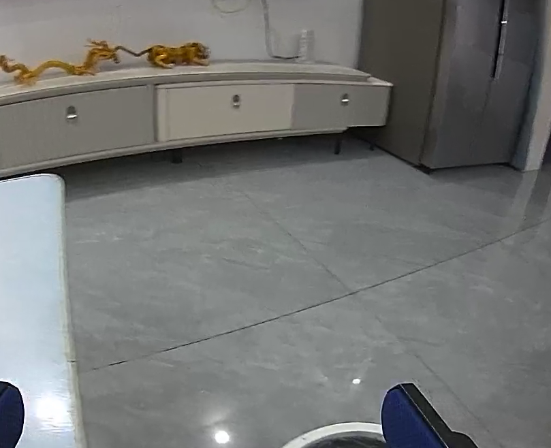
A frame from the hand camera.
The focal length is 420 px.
estimated depth of point x=77, y=243 - 46 in.
far object point x=480, y=322 vs point x=425, y=256 - Point x=425, y=256.
point-to-point distance point x=548, y=339–point x=357, y=105 - 52 in.
